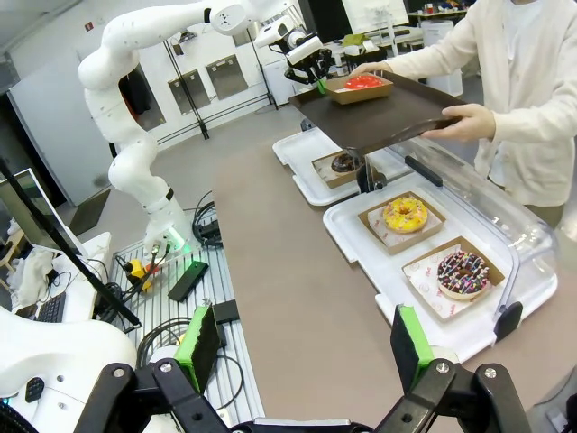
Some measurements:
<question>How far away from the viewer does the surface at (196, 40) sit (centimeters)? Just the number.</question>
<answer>359.8</answer>
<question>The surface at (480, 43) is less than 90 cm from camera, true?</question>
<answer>yes</answer>
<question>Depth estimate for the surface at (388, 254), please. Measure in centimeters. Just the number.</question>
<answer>62.3</answer>
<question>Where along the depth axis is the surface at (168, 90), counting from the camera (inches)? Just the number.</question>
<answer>152.6</answer>
